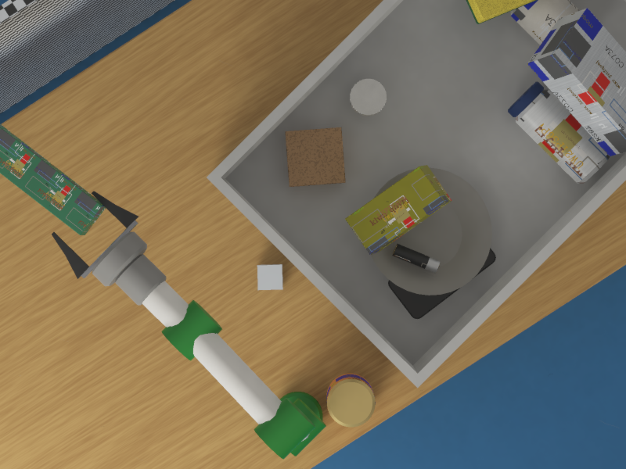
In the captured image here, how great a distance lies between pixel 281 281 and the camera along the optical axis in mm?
3583

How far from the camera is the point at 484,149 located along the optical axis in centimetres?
361.2

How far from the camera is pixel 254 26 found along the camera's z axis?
3.613 meters

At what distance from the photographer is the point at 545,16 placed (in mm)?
3538

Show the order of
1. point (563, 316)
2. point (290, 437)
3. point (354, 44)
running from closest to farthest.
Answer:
point (290, 437) < point (354, 44) < point (563, 316)

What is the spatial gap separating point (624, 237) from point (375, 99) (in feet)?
1.326

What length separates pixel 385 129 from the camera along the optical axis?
142.20 inches

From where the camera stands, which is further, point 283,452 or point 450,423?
point 450,423

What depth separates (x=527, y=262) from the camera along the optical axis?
3.474 m

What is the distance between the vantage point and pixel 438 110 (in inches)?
142.18

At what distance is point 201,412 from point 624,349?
3.375 feet

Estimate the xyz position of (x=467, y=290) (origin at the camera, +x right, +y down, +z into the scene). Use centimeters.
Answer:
(21.7, 7.9, 361.5)

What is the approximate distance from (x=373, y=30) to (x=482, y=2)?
191mm

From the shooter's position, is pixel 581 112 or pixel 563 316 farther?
pixel 563 316

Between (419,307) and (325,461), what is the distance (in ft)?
2.755

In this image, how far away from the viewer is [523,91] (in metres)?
3.611

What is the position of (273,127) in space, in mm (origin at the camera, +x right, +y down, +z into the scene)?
(-54, -147, 3510)
